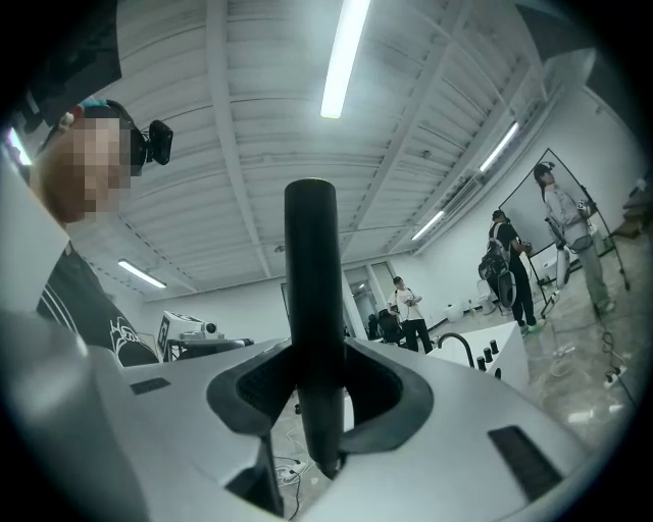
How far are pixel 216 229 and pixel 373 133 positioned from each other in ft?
8.126

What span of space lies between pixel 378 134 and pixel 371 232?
7.464 ft

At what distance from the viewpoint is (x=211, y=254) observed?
96.19 inches

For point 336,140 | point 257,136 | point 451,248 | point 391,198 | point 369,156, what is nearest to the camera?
point 257,136

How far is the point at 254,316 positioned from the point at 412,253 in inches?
203.08

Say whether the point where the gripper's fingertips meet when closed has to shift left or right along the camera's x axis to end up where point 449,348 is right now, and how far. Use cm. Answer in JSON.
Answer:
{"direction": "right", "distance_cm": 121.8}

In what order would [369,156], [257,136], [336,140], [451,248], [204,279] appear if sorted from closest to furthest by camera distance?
[257,136] < [336,140] < [369,156] < [204,279] < [451,248]

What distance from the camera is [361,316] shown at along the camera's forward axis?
4.033 m

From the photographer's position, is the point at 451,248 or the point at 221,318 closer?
the point at 221,318

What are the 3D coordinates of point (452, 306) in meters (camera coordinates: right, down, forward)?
(3.549, 1.195, 3.468)

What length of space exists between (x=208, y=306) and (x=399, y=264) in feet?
17.895

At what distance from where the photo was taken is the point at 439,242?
4091 mm

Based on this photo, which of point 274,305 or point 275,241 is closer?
point 275,241

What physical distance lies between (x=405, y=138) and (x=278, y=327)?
4058 mm

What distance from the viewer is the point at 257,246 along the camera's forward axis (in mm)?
2399

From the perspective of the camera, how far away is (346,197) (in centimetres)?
228.2

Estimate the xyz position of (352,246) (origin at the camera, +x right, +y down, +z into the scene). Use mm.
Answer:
(709, -428, 3816)

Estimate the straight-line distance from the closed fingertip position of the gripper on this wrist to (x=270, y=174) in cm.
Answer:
194.3

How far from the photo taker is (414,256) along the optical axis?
4854 mm

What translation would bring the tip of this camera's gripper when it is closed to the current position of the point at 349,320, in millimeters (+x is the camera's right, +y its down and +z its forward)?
(654, 1422, 3689)

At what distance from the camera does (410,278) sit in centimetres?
441.9

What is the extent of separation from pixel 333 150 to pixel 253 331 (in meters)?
3.708

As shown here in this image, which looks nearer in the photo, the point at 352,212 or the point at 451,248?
the point at 352,212

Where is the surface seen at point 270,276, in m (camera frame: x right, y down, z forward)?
(-1.262, 0.322, 3.536)

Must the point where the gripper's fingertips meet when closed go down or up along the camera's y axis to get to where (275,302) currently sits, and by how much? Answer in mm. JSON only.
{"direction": "down", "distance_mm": 893}

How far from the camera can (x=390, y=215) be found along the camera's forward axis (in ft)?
10.139

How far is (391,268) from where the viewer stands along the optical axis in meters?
4.524
